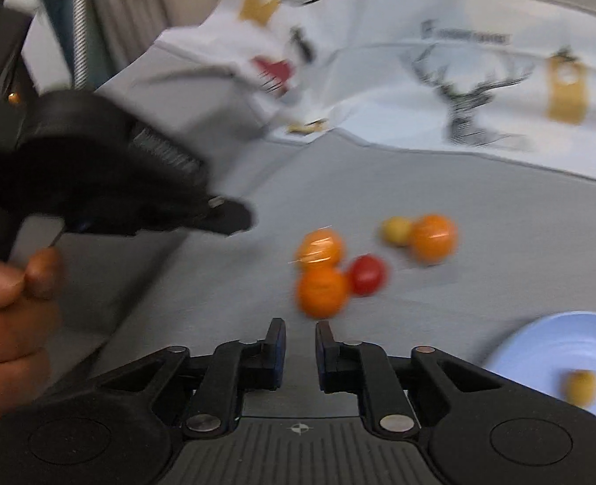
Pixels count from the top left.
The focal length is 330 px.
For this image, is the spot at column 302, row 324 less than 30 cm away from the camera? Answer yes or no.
yes
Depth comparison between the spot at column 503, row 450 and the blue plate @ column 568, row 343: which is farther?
the blue plate @ column 568, row 343
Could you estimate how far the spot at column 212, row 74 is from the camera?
33.2 cm
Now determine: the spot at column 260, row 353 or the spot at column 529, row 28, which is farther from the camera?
the spot at column 529, row 28
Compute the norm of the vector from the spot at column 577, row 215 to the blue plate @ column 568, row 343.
15.9 cm
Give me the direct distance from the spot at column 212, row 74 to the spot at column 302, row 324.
28.7 cm
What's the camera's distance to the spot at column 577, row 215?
24.4 cm
